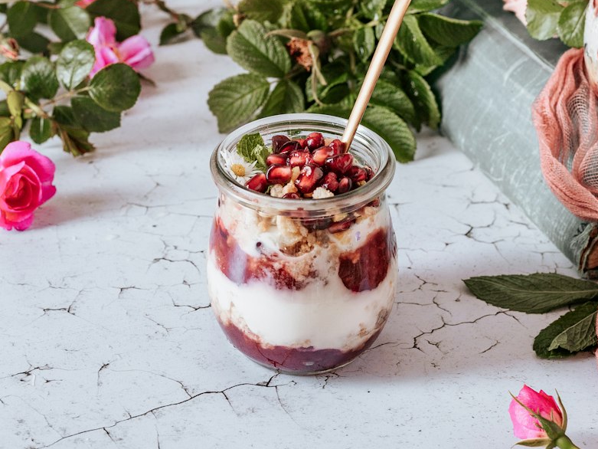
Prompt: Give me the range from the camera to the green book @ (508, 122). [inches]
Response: about 31.7 inches

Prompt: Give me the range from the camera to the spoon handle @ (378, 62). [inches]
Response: about 27.6 inches

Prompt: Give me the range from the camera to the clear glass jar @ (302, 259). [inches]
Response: about 26.3 inches

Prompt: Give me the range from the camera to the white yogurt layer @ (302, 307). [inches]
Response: about 26.5 inches

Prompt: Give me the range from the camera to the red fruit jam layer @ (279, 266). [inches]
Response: about 26.4 inches

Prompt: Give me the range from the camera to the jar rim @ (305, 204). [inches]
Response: about 26.1 inches

